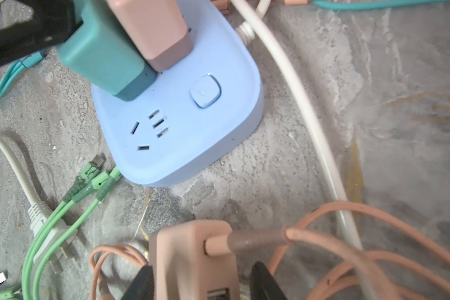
gap between jaw tips and the loose pink plug seen at column 194, row 299? I need it in mm.

8 mm

What does the arm have to do, in the gripper's frame, to bring its fingertips to the teal plug seen at column 101, row 57? I need it in mm.

left by 42 mm, then up by 77 mm, then forward by 47 mm

How do I get my jaws over to the blue socket seen at column 197, row 134? Need all three directions. I need it in mm.

right by 1 mm, then up by 42 mm, then forward by 45 mm

